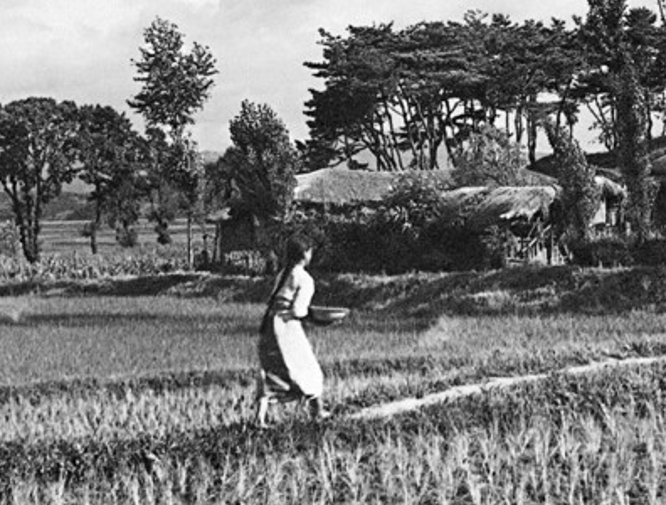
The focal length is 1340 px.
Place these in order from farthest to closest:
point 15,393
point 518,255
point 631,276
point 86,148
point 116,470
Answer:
1. point 86,148
2. point 518,255
3. point 631,276
4. point 15,393
5. point 116,470

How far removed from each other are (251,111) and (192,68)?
11832 millimetres

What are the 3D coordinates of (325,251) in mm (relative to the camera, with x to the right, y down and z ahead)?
(-163, -22, 29586)

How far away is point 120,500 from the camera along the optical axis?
26.3 ft

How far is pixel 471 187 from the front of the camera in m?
30.1

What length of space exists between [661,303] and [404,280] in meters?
5.81

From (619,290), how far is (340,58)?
25.2 metres

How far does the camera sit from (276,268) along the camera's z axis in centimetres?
2903

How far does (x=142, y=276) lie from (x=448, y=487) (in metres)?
24.5

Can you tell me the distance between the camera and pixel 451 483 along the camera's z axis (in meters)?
7.77

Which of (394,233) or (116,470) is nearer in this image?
(116,470)

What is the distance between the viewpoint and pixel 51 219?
7913 cm

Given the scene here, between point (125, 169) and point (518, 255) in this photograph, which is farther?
point (125, 169)

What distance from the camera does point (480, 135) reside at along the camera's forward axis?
3671 centimetres

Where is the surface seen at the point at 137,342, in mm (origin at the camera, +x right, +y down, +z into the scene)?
(-2542, 1164, 17658)

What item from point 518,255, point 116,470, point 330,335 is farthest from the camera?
point 518,255

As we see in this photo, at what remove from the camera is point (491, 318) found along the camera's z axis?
740 inches

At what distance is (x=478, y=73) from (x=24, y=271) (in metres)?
15.8

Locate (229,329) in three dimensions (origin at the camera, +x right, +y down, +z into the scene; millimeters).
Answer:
(-1481, 1094, 19448)

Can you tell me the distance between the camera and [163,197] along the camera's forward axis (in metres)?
47.7

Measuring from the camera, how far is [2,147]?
48771 mm

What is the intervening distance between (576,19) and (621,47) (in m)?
14.3
